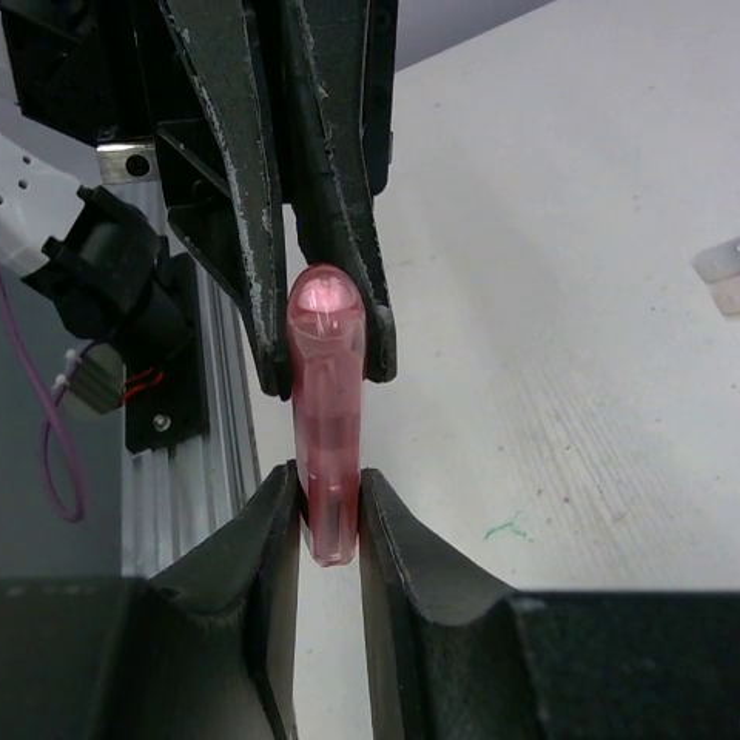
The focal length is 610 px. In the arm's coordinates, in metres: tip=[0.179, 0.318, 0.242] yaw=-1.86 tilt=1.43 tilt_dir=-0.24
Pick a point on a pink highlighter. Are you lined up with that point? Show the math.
Pink highlighter: pixel (327, 315)
Where the gripper would land if lowered vertically: (472, 618)
Gap right in the picture: about 0.020 m, after correcting for the viewing angle (in raw pixels, the point is left of the landing spot)
Gap up in the picture: about -0.004 m
Picture right, in the arm's axes = (cos(yaw), sin(yaw)) = (cos(-1.86), sin(-1.86)) = (-0.285, -0.958)
Picture up, in the arm's axes = (-sin(yaw), cos(yaw)) = (0.958, -0.285)
Move = gap right * picture right + gap up * picture up = 0.020 * (-0.285, -0.958) + (-0.004) * (0.958, -0.285) = (-0.010, -0.018) m
Goal = tip + move = (0.179, 0.318) + (-0.010, -0.018) = (0.169, 0.300) m
Length of the move = sqrt((-0.010)^2 + (-0.018)^2) = 0.021 m
Lined up (within 0.02 m)? 0.021 >= 0.02, so no
